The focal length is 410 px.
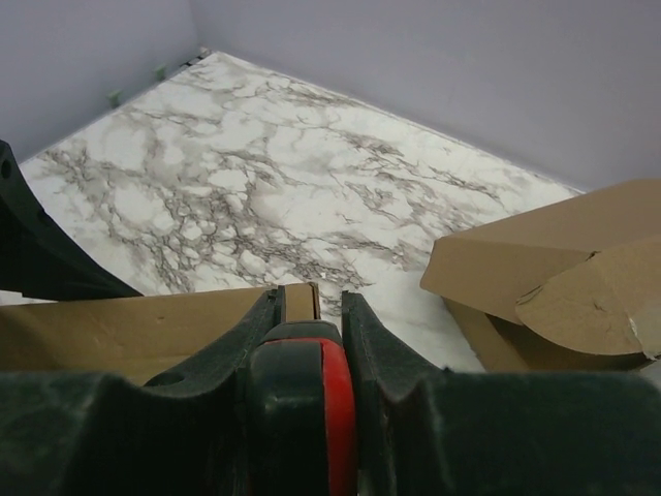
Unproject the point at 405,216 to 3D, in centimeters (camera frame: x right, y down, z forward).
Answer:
(9.1, -4.4, 51.3)

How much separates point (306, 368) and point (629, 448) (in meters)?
0.059

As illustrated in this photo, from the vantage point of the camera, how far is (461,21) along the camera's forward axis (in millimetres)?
502

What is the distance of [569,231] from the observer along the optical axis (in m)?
0.300

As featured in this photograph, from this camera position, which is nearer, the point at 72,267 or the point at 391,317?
the point at 72,267

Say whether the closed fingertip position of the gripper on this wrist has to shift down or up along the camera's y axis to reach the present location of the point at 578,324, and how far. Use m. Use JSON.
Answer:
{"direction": "down", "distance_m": 0.023}

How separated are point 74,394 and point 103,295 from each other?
0.719 ft

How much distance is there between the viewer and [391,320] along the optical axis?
0.425 metres

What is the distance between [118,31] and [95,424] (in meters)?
0.802

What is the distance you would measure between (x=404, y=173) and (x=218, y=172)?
258mm

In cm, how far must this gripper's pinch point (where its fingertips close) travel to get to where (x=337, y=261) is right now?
32.1

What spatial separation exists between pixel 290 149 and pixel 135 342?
0.425 meters

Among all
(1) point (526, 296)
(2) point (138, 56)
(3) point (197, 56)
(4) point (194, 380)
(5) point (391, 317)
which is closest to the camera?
(4) point (194, 380)

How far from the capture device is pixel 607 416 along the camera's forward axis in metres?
0.032

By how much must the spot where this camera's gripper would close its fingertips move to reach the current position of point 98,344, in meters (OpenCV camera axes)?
(-0.121, 0.031, 0.067)

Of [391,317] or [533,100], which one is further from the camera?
[533,100]

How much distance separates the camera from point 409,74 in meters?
0.592

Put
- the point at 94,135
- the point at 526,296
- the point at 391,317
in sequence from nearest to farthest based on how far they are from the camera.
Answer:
the point at 526,296
the point at 391,317
the point at 94,135

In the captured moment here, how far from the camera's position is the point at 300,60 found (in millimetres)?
691

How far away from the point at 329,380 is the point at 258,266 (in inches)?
15.53

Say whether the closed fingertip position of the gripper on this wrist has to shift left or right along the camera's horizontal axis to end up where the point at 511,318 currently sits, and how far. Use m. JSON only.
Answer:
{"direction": "right", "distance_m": 0.121}

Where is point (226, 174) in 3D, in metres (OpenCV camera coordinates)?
(-0.148, -0.106, 0.558)

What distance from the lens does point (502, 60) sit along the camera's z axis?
0.505 meters

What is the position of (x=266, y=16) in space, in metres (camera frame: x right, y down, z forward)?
(-0.111, -0.390, 0.667)

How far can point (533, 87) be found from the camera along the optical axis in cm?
50.6

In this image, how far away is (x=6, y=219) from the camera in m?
0.173
